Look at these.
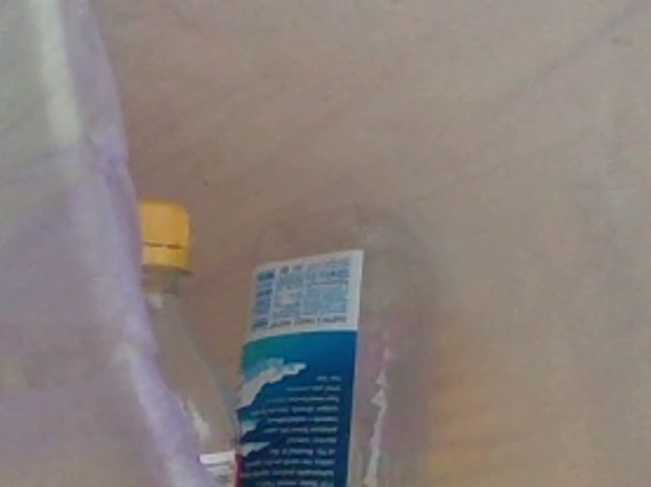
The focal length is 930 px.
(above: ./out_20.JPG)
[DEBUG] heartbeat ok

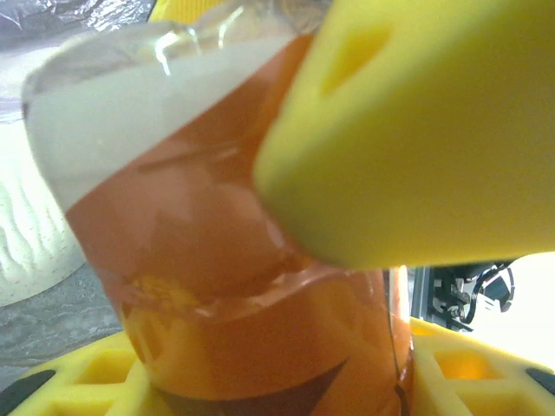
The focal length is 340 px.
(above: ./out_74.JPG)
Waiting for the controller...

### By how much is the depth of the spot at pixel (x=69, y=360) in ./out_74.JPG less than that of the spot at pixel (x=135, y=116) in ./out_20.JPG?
23.3 cm

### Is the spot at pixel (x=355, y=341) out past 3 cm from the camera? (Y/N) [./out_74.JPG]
Y

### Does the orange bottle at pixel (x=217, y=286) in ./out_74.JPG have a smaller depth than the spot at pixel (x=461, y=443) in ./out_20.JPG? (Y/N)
Y

